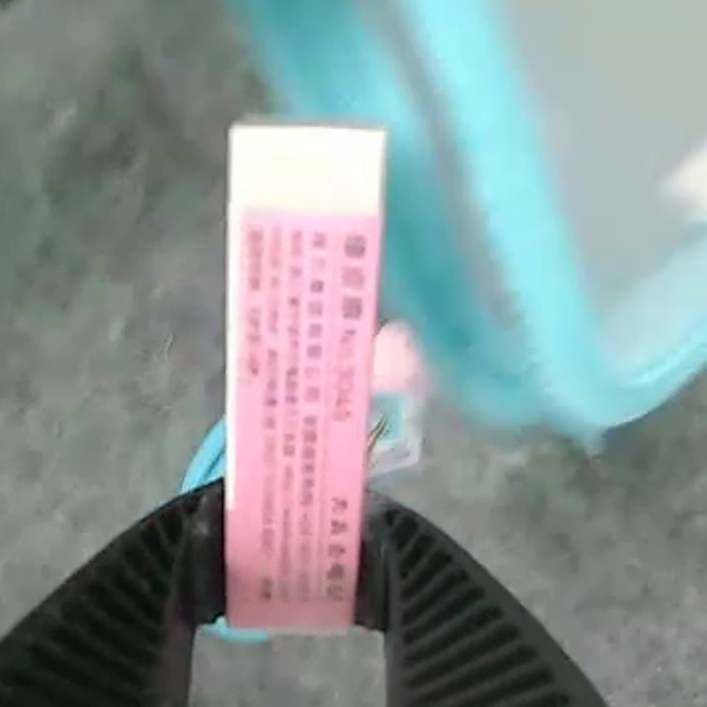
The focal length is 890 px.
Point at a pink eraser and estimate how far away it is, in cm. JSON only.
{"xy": [305, 185], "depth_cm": 10.0}
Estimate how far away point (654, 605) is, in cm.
24.4
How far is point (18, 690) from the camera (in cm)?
8.8
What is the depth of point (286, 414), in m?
0.110
